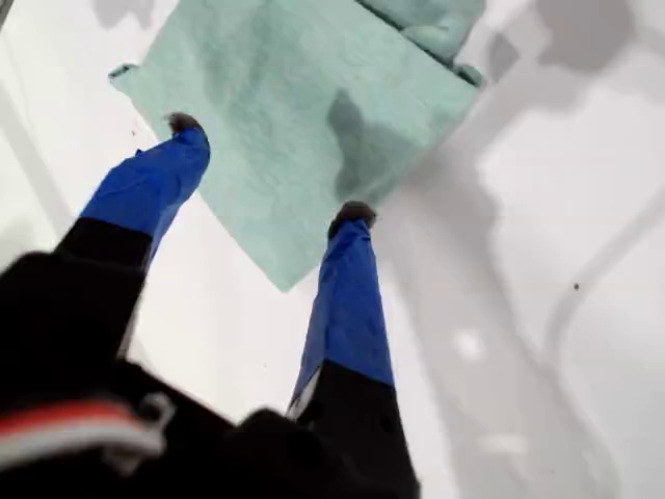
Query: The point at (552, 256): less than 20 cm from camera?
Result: nope
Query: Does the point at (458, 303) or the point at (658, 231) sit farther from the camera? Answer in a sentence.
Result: In terms of distance to the camera, between the point at (458, 303) and the point at (658, 231) the larger belongs to the point at (458, 303).
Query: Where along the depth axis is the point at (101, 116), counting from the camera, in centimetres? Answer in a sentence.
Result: The distance from the camera to the point at (101, 116) is 38.2 cm.
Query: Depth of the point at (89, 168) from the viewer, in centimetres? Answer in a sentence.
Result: From the look of it, the point at (89, 168) is 39.7 cm from the camera.
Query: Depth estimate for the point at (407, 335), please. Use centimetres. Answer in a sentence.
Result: Seen from the camera, the point at (407, 335) lies at a depth of 29.4 cm.
